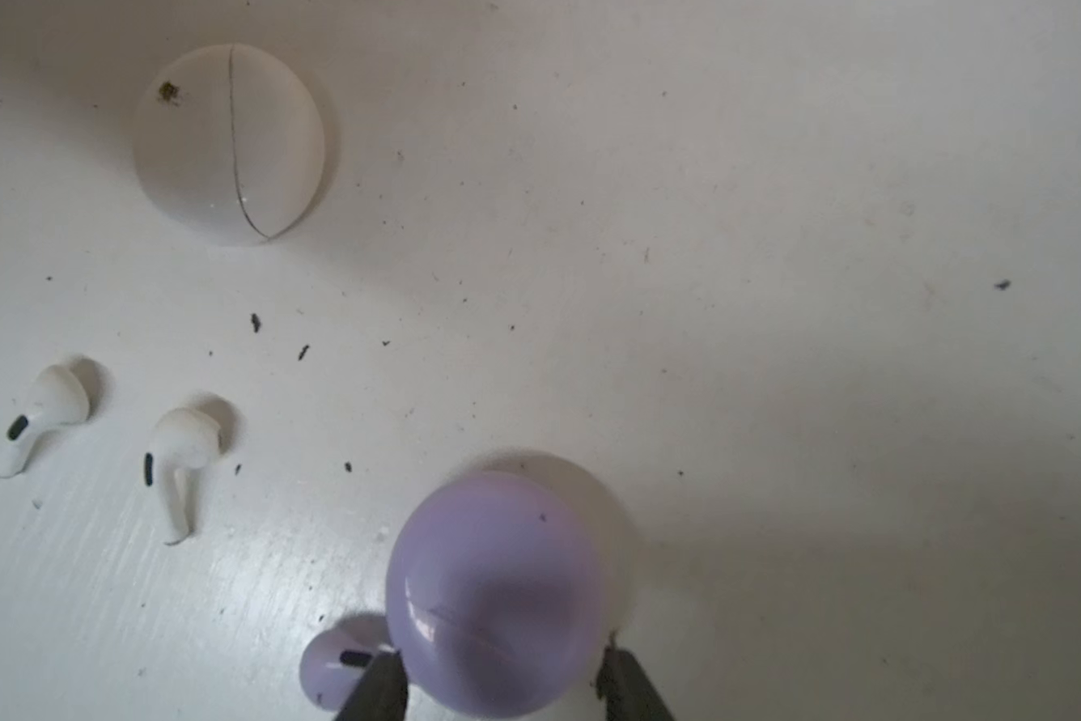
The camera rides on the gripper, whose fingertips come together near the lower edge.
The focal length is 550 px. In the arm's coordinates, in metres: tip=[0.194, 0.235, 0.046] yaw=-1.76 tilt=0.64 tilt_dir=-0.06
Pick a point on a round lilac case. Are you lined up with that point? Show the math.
Round lilac case: pixel (495, 598)
Spot straight below the gripper: (505, 644)
Error right in the picture ~ -0.002 m
Error up in the picture ~ 0.009 m
Picture right, in the arm's axes = (cos(yaw), sin(yaw)) = (cos(-1.76), sin(-1.76)) = (-0.188, -0.982)
Picture up, in the arm's axes = (-sin(yaw), cos(yaw)) = (0.982, -0.188)
Move = error right * picture right + error up * picture up = -0.002 * (-0.188, -0.982) + 0.009 * (0.982, -0.188) = (0.009, 0.000) m
New position = tip + move = (0.194, 0.235) + (0.009, 0.000) = (0.203, 0.235) m
Length of the move = sqrt(0.009**2 + 0.000**2) = 0.009 m
Lined up (within 0.02 m)? 0.009 < 0.02, so yes
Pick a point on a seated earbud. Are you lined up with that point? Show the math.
Seated earbud: pixel (58, 399)
Spot straight below the gripper: (505, 644)
Error right in the picture ~ -0.117 m
Error up in the picture ~ 0.052 m
Picture right, in the arm's axes = (cos(yaw), sin(yaw)) = (cos(-1.76), sin(-1.76)) = (-0.188, -0.982)
Picture up, in the arm's axes = (-sin(yaw), cos(yaw)) = (0.982, -0.188)
Move = error right * picture right + error up * picture up = -0.117 * (-0.188, -0.982) + 0.052 * (0.982, -0.188) = (0.073, 0.105) m
New position = tip + move = (0.194, 0.235) + (0.073, 0.105) = (0.267, 0.340) m
Length of the move = sqrt(0.073**2 + 0.105**2) = 0.128 m
Lined up (within 0.02 m)? 0.128 >= 0.02, so no
